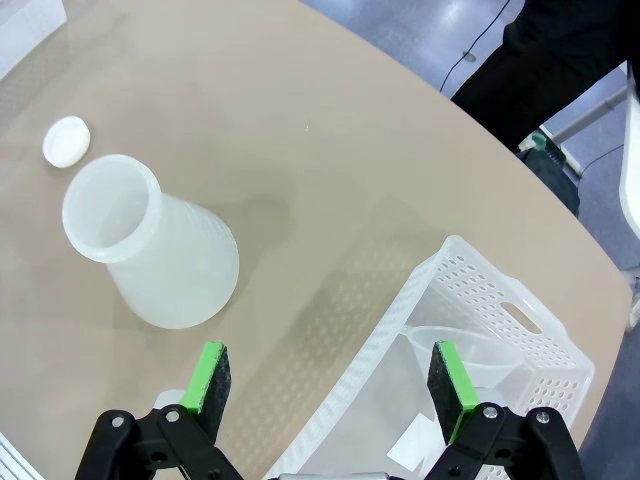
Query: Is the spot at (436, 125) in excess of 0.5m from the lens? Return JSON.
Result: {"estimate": false}
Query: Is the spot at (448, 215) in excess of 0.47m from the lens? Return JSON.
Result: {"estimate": false}
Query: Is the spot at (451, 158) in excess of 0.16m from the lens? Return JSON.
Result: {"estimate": true}
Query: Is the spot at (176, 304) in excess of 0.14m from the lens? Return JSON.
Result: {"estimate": true}
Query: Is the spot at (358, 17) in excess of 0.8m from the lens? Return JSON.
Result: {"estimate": true}
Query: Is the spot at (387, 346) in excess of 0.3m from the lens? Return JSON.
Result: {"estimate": false}
